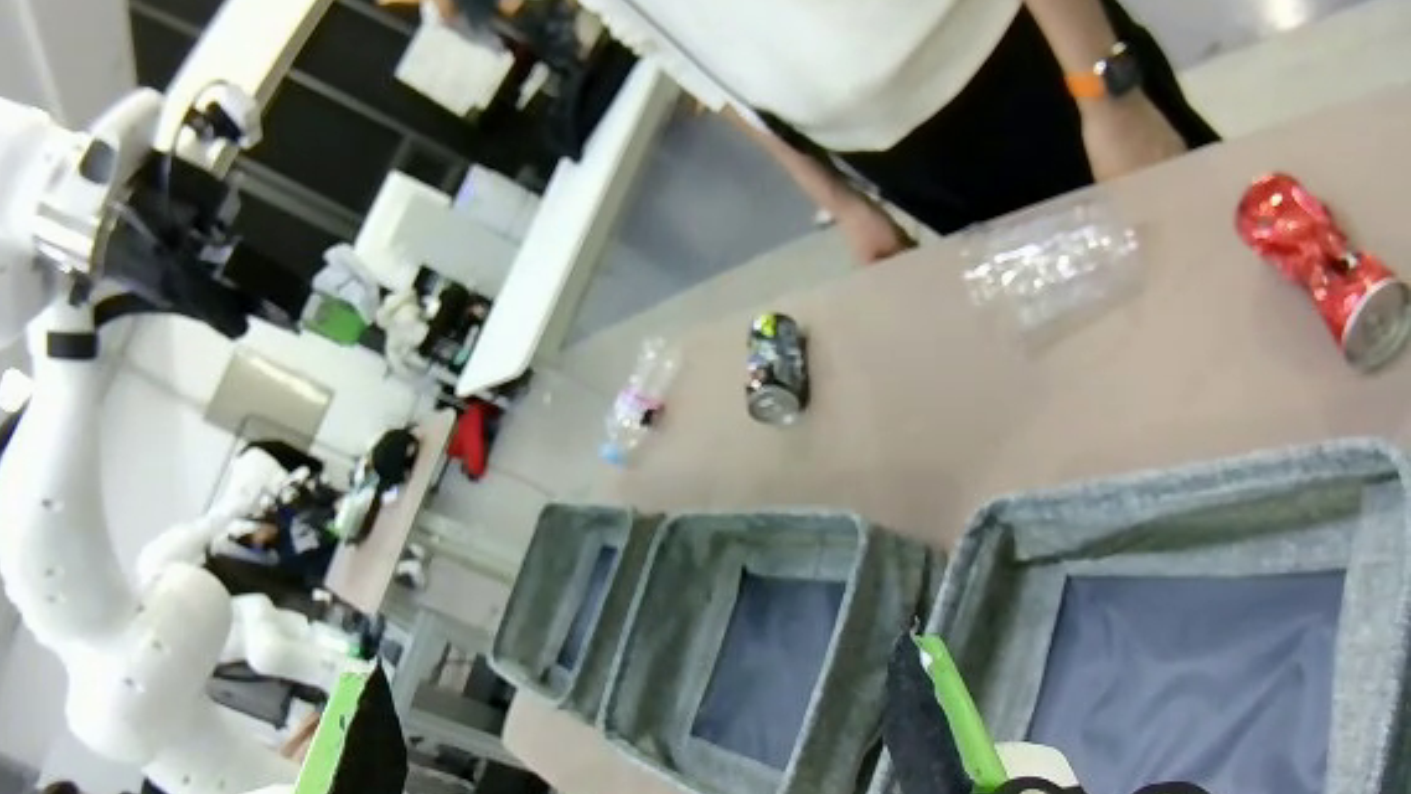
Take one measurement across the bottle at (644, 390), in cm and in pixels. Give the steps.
True size ≈ 17.4 cm
Edges: (610, 463), (668, 342)
Size in the image = sqrt((668 - 610)^2 + (463 - 342)^2) = 134 px
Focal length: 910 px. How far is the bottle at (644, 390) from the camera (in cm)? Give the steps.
Depth = focal length * true size / size in the image = 910 * 17.4 / 134 = 118.2 cm
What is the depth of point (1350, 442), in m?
0.287
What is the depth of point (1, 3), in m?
2.201
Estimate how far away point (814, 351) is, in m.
0.890
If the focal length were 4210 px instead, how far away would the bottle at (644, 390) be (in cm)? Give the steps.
Depth = focal length * true size / size in the image = 4210 * 17.4 / 134 = 546.7 cm
